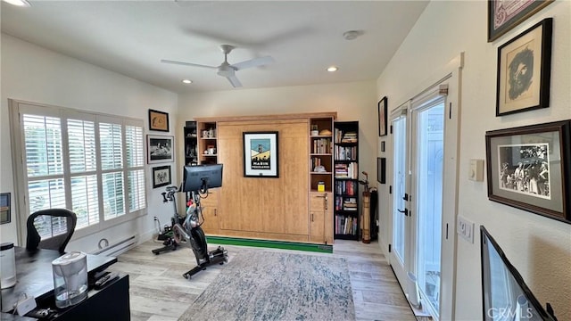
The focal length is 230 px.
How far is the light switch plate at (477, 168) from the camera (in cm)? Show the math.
Endpoints: (476, 158), (476, 181)
Real span ≈ 12.2 cm
Apparent span = 181 - 158 = 23 px
Distance from the camera = focal length · real span / apparent span = 230 · 12.2 / 23 = 122.0 cm
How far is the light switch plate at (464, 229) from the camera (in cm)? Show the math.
Endpoints: (458, 215), (472, 243)
Real span ≈ 18.8 cm
Apparent span = √((472 - 458)² + (243 - 215)²) = 31 px
Distance from the camera = focal length · real span / apparent span = 230 · 18.8 / 31 = 139.5 cm
